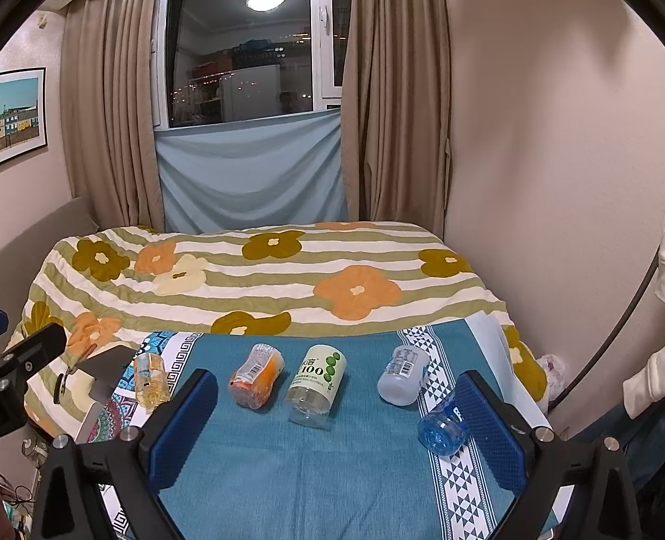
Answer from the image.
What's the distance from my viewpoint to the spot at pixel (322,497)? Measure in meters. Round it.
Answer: Roughly 0.26 m from the viewpoint.
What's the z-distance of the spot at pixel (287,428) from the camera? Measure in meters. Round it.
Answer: About 0.34 m.
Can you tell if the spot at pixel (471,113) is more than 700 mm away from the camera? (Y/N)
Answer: Y
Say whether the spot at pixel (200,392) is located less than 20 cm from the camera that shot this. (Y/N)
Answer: Y
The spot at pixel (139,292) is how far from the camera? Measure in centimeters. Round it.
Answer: 95 cm or so.
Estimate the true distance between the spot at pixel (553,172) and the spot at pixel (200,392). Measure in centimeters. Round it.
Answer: I'd say 101 cm.
